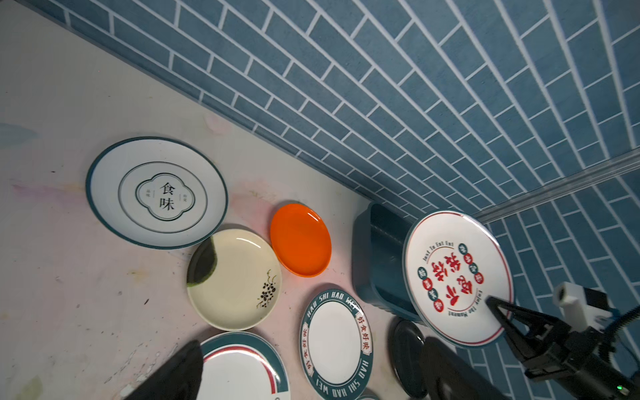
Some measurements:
Is the gripper positioned right of where the lettered plate near 456,271 is?
Answer:
no
in the image, relative to the lettered plate near 456,271, is the orange plate near 301,239 left or right?
Answer:
left
Find the lettered plate near 456,271 in the image. Is the cream plate near 234,293 to the right or left of it?
Answer:
left
